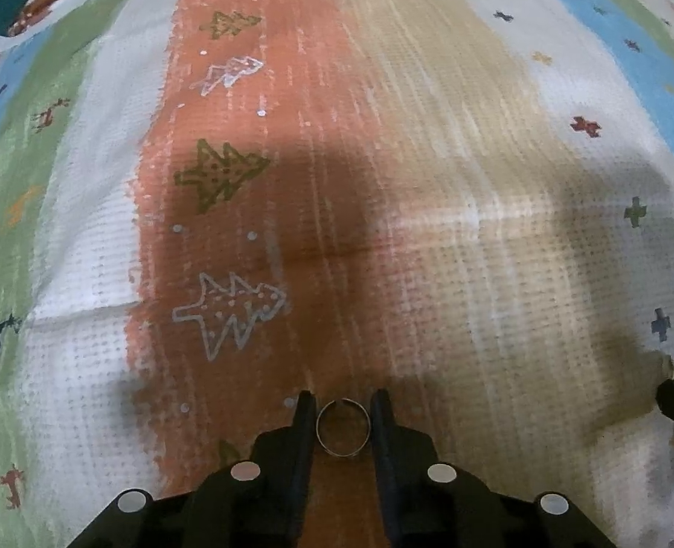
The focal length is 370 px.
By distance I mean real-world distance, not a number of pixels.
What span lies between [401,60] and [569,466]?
21.1 centimetres

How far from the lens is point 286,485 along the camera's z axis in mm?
72

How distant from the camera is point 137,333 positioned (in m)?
0.130

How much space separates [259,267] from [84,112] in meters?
0.175

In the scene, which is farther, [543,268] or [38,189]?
[38,189]

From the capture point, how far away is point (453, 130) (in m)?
0.160

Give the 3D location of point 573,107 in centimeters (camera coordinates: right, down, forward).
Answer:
(13.3, -9.9, 16.6)

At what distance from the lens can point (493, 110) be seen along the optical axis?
164 millimetres

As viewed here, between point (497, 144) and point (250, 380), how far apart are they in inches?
5.85

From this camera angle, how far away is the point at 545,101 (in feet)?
0.547

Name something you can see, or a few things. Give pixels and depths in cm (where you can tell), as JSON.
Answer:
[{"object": "plain ring", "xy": [343, 428]}, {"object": "striped cloth", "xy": [456, 155], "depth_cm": 15.4}]

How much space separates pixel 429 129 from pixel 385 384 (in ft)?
0.377

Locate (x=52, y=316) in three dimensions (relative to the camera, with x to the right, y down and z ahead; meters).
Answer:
(-0.131, 0.016, 0.134)

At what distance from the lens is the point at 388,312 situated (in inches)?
5.21

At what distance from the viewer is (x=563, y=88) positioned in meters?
0.171

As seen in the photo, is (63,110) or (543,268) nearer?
(543,268)

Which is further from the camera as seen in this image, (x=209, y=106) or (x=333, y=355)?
(x=209, y=106)

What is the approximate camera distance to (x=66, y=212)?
15.5 centimetres
